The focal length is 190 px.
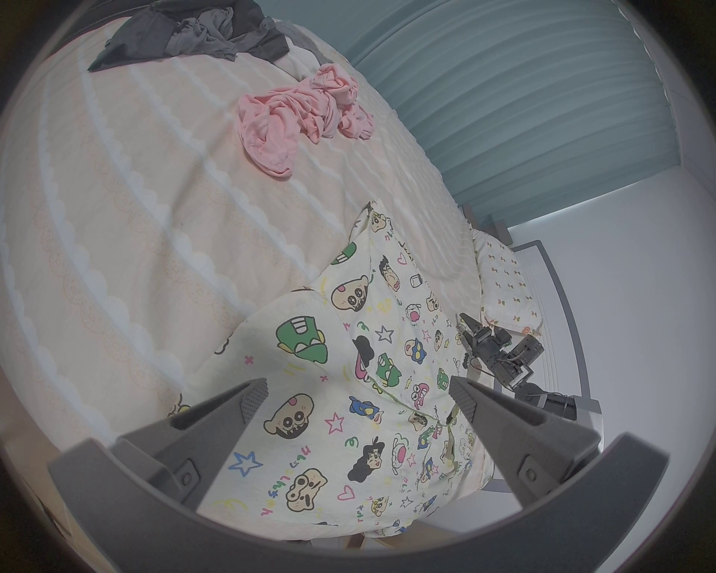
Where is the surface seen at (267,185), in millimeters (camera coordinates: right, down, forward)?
(-105, -119, 199)

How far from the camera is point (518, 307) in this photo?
0.775m

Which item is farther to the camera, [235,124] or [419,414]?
[419,414]

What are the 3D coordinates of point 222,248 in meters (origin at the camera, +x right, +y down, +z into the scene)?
(-0.120, -0.034, 0.150)

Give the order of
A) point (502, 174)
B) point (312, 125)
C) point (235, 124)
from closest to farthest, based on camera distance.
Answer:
1. point (235, 124)
2. point (312, 125)
3. point (502, 174)

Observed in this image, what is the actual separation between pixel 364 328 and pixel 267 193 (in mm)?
201

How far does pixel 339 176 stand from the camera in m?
0.288

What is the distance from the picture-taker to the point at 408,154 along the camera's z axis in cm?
66.0

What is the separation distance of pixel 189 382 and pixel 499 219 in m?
1.968

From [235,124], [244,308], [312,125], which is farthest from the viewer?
[312,125]

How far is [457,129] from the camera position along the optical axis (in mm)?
960

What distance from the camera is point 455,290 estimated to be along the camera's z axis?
0.544 metres

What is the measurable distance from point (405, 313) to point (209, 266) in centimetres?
27.3

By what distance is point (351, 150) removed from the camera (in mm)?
350

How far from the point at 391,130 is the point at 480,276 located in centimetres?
80.7

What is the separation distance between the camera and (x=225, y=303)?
0.142 m

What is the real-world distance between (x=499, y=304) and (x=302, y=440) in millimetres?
950

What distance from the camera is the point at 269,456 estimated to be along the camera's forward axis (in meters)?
0.117

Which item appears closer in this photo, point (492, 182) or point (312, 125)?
point (312, 125)

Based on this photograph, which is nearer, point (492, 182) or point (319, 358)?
point (319, 358)

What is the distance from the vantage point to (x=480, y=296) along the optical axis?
0.805 m

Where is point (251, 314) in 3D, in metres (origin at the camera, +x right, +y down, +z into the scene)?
(-0.093, 0.025, 0.157)

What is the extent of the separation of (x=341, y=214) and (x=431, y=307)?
0.818ft
